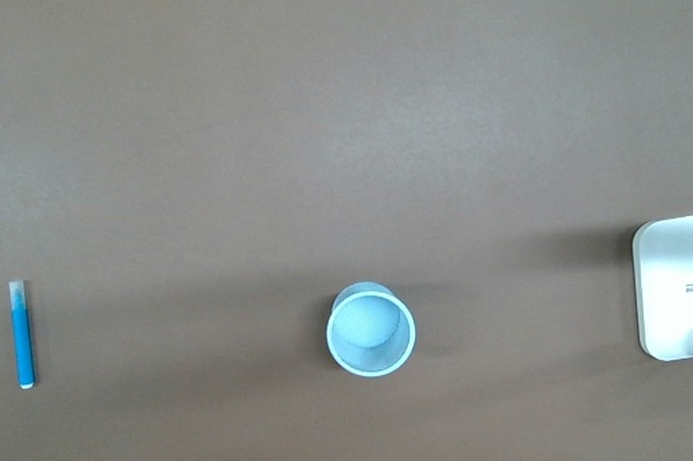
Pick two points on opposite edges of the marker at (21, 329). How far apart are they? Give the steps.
Actual size: about 13.1 cm
Endpoints: (16, 280), (27, 388)
Size in the image = sqrt((27 - 16)^2 + (388 - 280)^2) = 109 px
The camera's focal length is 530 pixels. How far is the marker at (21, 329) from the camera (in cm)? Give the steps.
Distance = focal length * actual size / size in the image = 530 * 13.1 / 109 = 63.7 cm
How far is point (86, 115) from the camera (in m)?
0.594
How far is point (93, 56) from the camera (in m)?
0.583
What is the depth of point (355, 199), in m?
0.608
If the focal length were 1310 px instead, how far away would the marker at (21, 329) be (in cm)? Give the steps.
Distance = focal length * actual size / size in the image = 1310 * 13.1 / 109 = 157.4 cm
